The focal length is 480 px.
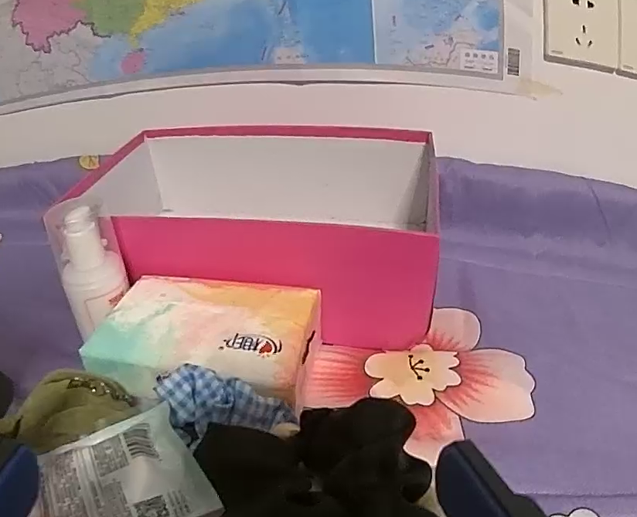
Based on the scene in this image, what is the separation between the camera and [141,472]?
0.166 m

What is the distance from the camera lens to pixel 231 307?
0.275 m

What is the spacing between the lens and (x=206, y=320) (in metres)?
0.264

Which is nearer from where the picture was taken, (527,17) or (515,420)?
(515,420)

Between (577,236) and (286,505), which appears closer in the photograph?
(286,505)

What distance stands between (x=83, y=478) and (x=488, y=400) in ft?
0.779

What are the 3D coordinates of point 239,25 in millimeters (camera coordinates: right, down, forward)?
(-74, -251, 460)

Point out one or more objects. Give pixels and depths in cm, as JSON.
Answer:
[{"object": "white pump bottle", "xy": [88, 284], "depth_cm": 28.1}, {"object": "pastel tissue pack", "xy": [208, 341], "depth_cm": 24.9}, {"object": "green plush toy", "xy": [69, 415], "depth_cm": 19.3}, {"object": "open pink box", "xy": [277, 260], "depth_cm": 29.6}, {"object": "blue checked scrunchie", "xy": [216, 403], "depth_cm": 21.8}]

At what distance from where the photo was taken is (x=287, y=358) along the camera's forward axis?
0.242 m

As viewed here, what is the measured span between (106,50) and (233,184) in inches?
9.49

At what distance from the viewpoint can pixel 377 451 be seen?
157 mm

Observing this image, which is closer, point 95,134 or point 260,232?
point 260,232

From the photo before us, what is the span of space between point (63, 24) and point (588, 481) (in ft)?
2.205

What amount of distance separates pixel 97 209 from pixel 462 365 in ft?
0.861

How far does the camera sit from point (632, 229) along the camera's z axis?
1.468 feet

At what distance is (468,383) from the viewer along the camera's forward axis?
0.964 ft

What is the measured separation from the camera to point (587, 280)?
41.7 centimetres

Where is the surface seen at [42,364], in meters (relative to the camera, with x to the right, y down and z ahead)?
(-0.204, 0.076, 0.305)
